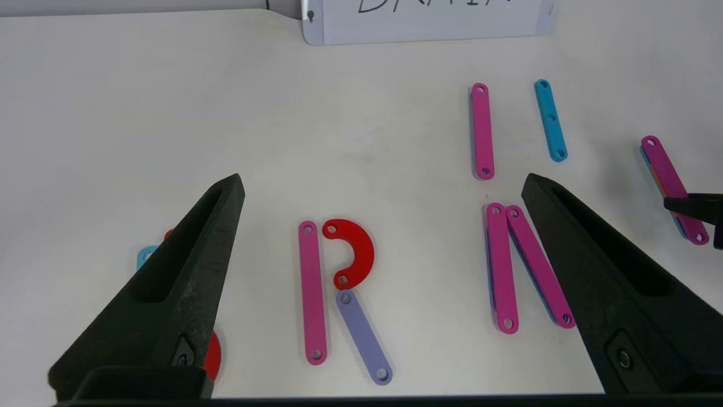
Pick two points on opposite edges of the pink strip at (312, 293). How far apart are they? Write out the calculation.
True size ≈ 12.9 cm
Endpoints: (308, 221), (317, 365)
Apparent size = sqrt((317 - 308)^2 + (365 - 221)^2) = 144 px
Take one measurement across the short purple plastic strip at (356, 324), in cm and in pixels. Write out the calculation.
True size ≈ 8.8 cm
Endpoints: (340, 291), (386, 383)
Apparent size = sqrt((386 - 340)^2 + (383 - 291)^2) = 103 px
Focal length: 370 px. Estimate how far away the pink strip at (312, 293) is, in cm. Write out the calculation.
Distance = focal length * true size / apparent size = 370 * 12.9 / 144 = 33.1 cm
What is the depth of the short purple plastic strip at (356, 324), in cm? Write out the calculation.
Distance = focal length * true size / apparent size = 370 * 8.8 / 103 = 31.6 cm
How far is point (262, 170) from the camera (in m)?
0.38
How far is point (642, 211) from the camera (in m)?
0.42
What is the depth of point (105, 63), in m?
0.41
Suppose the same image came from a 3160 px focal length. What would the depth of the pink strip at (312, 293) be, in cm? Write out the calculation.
Distance = focal length * true size / apparent size = 3160 * 12.9 / 144 = 283.1 cm
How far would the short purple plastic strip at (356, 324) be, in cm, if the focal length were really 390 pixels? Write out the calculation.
Distance = focal length * true size / apparent size = 390 * 8.8 / 103 = 33.3 cm
